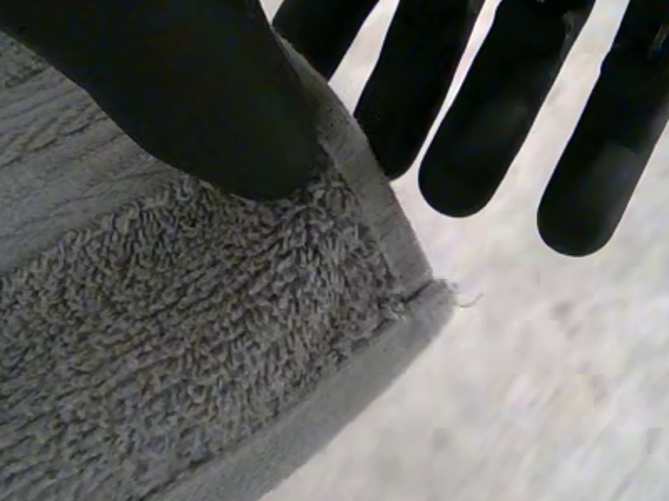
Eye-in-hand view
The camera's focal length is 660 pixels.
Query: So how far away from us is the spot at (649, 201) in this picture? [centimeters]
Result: 73.7 cm
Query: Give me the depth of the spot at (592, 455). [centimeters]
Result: 60.0 cm
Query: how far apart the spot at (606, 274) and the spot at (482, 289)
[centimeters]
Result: 15.2 cm
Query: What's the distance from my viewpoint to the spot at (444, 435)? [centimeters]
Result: 57.1 cm
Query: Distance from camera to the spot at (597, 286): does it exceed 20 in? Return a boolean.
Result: True
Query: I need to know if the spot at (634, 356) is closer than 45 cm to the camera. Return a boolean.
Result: False
